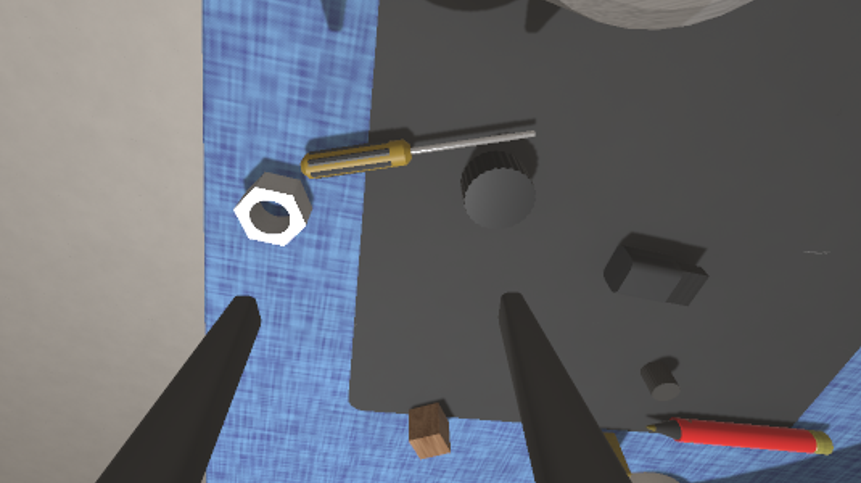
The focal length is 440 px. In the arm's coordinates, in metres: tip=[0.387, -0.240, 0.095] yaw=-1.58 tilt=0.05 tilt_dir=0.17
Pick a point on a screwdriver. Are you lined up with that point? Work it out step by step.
Screwdriver: pixel (382, 155)
Going straight down, the gripper lands at: (393, 161)
Offset right in the image ≈ -0.005 m
Offset up in the image ≈ 0.003 m
Image right, in the arm's axes = (cos(yaw), sin(yaw)) = (cos(-1.58), sin(-1.58)) = (-0.009, -1.000)
Image up, in the arm's axes = (-sin(yaw), cos(yaw)) = (1.000, -0.009)
Move = offset right · image right + offset up · image up = -0.005 · (-0.009, -1.000) + 0.003 · (1.000, -0.009) = (0.003, 0.005) m
Goal = tip + move = (0.387, -0.240) + (0.003, 0.005) = (0.390, -0.235) m
Distance to move = √(0.003² + 0.005²) = 0.006 m
Lined up (within 0.02 m)? 0.006 < 0.02, so yes
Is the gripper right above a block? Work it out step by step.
Block: pixel (428, 430)
Going straight down, the gripper lands at: (393, 161)
Offset right in the image ≈ 0.019 m
Offset up in the image ≈ -0.204 m
Image right, in the arm's axes = (cos(yaw), sin(yaw)) = (cos(-1.58), sin(-1.58)) = (-0.009, -1.000)
Image up, in the arm's axes = (-sin(yaw), cos(yaw)) = (1.000, -0.009)
Move = offset right · image right + offset up · image up = 0.019 · (-0.009, -1.000) + (-0.204) · (1.000, -0.009) = (-0.204, -0.017) m
Goal = tip + move = (0.387, -0.240) + (-0.204, -0.017) = (0.183, -0.257) m
Distance to move = √((-0.204)² + (-0.017)²) = 0.205 m
Lined up (within 0.02 m)? 0.205 ≥ 0.02, so no
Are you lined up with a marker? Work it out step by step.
Marker: pixel (744, 435)
Going straight down, the gripper lands at: (393, 161)
Offset right in the image ≈ 0.249 m
Offset up in the image ≈ -0.222 m
Image right, in the arm's axes = (cos(yaw), sin(yaw)) = (cos(-1.58), sin(-1.58)) = (-0.009, -1.000)
Image up, in the arm's axes = (-sin(yaw), cos(yaw)) = (1.000, -0.009)
Move = offset right · image right + offset up · image up = 0.249 · (-0.009, -1.000) + (-0.222) · (1.000, -0.009) = (-0.224, -0.247) m
Goal = tip + move = (0.387, -0.240) + (-0.224, -0.247) = (0.163, -0.487) m
Distance to move = √((-0.224)² + (-0.247)²) = 0.333 m
Lined up (within 0.02 m)? 0.333 ≥ 0.02, so no
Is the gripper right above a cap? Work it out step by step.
Cap: pixel (660, 380)
Going straight down, the gripper lands at: (393, 161)
Offset right in the image ≈ 0.170 m
Offset up in the image ≈ -0.158 m
Image right, in the arm's axes = (cos(yaw), sin(yaw)) = (cos(-1.58), sin(-1.58)) = (-0.009, -1.000)
Image up, in the arm's axes = (-sin(yaw), cos(yaw)) = (1.000, -0.009)
Move = offset right · image right + offset up · image up = 0.170 · (-0.009, -1.000) + (-0.158) · (1.000, -0.009) = (-0.160, -0.169) m
Goal = tip + move = (0.387, -0.240) + (-0.160, -0.169) = (0.227, -0.409) m
Distance to move = √((-0.160)² + (-0.169)²) = 0.233 m
Lined up (within 0.02 m)? 0.233 ≥ 0.02, so no
